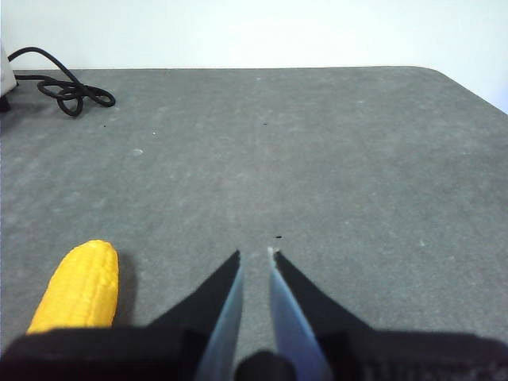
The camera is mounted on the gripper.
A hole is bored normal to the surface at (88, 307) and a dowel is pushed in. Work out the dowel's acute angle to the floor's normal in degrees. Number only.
37

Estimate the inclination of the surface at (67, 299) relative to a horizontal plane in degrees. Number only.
7

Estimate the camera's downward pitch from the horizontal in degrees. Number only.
35

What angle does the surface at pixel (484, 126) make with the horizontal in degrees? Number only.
0

